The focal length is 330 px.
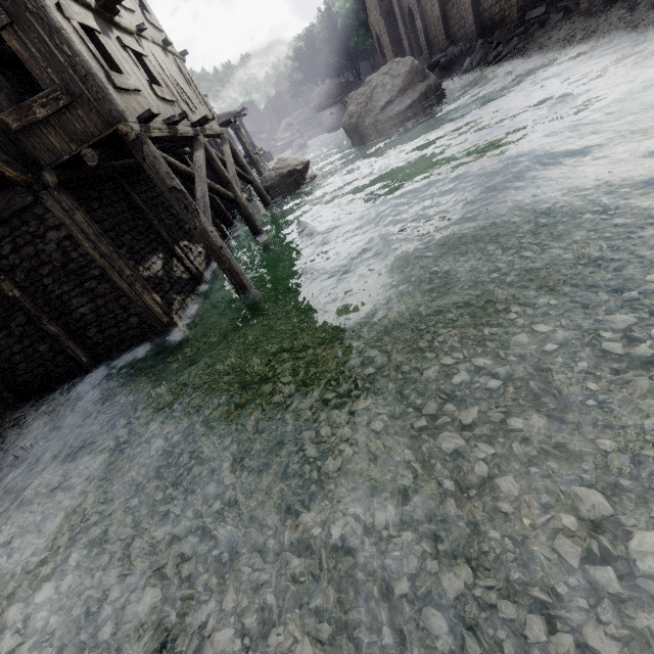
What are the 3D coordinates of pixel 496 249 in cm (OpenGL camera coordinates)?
(315, 144, -610)

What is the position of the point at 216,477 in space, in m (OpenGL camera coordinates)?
(-1.54, -2.09, -4.54)

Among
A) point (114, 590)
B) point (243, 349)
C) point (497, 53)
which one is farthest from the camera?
point (497, 53)

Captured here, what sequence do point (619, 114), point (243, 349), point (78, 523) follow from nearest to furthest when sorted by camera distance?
1. point (78, 523)
2. point (243, 349)
3. point (619, 114)

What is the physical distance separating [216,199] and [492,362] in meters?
15.8

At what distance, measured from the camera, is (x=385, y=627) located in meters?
2.55

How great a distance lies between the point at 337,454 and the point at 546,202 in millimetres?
6375

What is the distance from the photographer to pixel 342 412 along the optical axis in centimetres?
455

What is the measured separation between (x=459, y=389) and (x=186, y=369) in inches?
236

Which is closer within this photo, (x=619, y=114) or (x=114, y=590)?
(x=114, y=590)

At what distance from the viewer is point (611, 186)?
19.8 ft

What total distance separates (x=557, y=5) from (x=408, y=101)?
8113mm

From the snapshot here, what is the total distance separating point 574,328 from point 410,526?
307 cm

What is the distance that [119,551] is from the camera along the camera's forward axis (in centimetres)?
416

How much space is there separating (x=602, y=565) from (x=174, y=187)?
8.71 metres

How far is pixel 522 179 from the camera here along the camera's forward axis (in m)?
7.94

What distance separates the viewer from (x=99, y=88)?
6340mm

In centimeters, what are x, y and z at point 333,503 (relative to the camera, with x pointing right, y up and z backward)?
(7, -192, -356)

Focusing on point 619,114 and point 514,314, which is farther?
point 619,114

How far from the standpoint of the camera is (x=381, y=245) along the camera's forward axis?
8.61m

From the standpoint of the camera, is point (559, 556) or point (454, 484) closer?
point (559, 556)

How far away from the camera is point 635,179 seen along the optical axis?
586 centimetres

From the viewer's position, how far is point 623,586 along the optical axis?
2.22 meters
